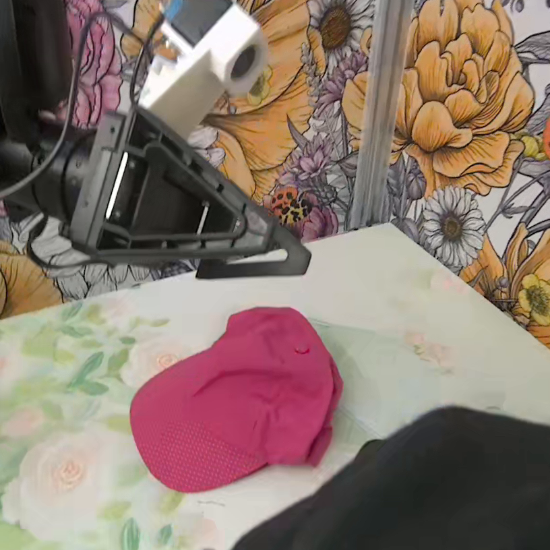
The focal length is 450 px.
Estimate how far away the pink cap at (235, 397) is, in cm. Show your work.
True size ≈ 22.7 cm
Endpoints: (130, 422), (338, 374)
Size in the image = √((338 − 130)² + (422 − 374)²) = 213 px
Depth = focal length × true size ÷ size in the image = 450 × 22.7 ÷ 213 = 48.0 cm
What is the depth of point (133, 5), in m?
0.569
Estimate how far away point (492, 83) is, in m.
0.568
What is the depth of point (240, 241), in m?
0.206
